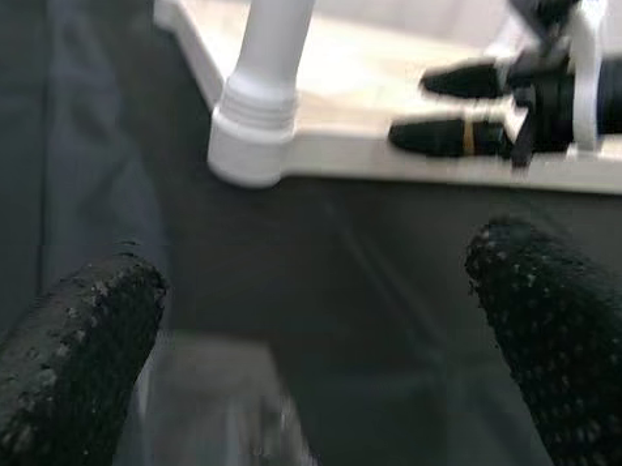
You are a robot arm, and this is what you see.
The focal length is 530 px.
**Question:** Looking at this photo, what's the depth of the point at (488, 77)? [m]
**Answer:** ~0.379 metres.

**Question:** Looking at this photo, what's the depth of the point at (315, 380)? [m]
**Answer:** ~0.220 metres.

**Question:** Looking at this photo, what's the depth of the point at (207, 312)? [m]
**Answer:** ~0.234 metres.

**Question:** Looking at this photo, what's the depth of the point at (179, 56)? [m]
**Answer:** ~0.468 metres.

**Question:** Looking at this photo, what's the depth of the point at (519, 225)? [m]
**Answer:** ~0.096 metres.

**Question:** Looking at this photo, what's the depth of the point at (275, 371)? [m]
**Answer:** ~0.219 metres.

